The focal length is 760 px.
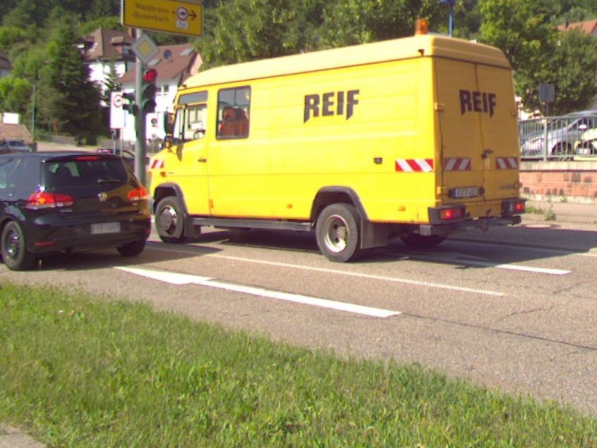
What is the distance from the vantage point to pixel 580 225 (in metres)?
13.0

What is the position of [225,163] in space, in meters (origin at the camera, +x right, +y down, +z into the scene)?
(-1.03, -0.86, 11.38)

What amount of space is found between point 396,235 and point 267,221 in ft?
6.30

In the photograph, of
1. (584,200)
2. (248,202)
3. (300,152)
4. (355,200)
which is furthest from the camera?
(584,200)

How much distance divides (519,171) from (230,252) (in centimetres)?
428

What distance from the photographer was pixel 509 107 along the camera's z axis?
9833 mm

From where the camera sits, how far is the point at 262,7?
31.9 meters

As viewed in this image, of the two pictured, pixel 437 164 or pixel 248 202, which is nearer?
pixel 437 164

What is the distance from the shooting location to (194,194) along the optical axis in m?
12.0

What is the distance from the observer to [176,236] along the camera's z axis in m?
12.3

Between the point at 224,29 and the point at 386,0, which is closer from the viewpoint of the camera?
the point at 386,0

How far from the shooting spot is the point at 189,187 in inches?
475

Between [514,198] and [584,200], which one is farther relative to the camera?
[584,200]

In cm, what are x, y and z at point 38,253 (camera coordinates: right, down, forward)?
(-307, 31, 985)

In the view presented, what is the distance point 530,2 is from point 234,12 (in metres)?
12.9

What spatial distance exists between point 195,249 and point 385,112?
4239 millimetres

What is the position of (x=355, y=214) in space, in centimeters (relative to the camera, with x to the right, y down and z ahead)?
(74, -11, 962)

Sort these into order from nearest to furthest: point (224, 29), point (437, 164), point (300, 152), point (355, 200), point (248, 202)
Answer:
point (437, 164)
point (355, 200)
point (300, 152)
point (248, 202)
point (224, 29)

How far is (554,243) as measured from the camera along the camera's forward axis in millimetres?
10995

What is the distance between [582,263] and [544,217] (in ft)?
15.3

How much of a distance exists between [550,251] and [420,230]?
2.20m

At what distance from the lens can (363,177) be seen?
371 inches

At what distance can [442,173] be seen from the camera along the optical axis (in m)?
8.76
